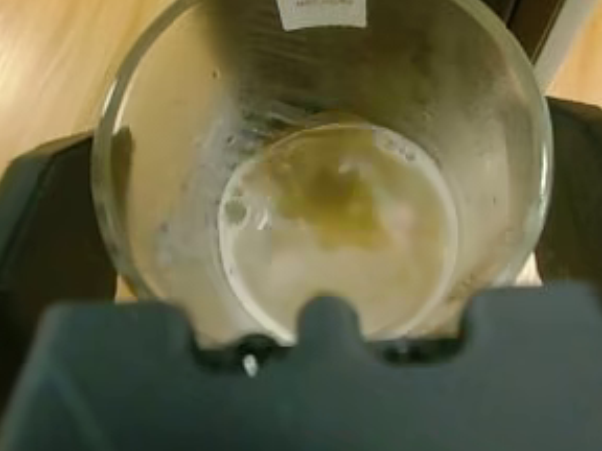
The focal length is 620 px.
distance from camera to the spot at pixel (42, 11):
0.241 metres.
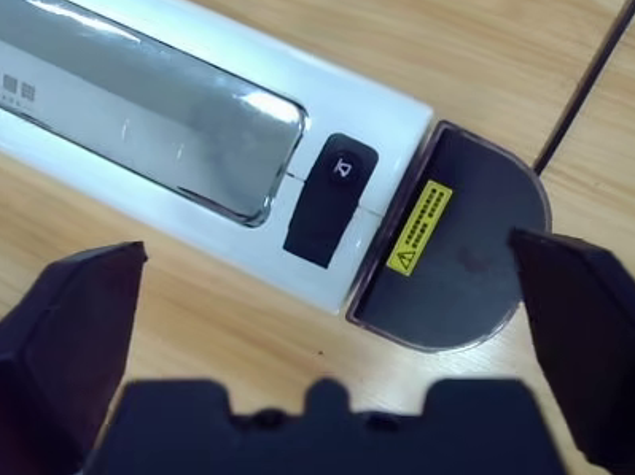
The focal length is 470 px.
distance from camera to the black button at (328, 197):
0.174 metres.
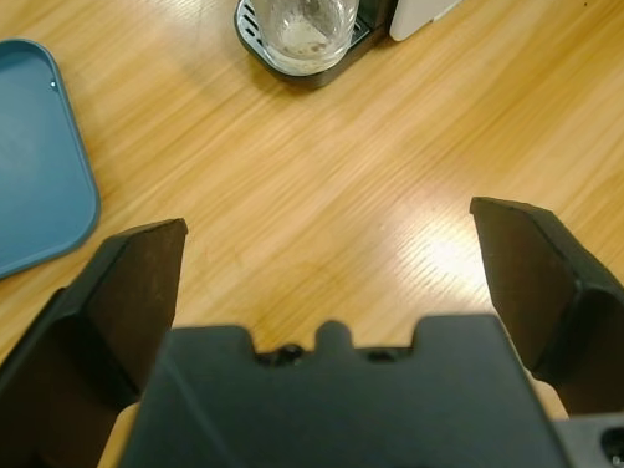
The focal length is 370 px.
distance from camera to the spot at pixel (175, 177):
0.270 metres.
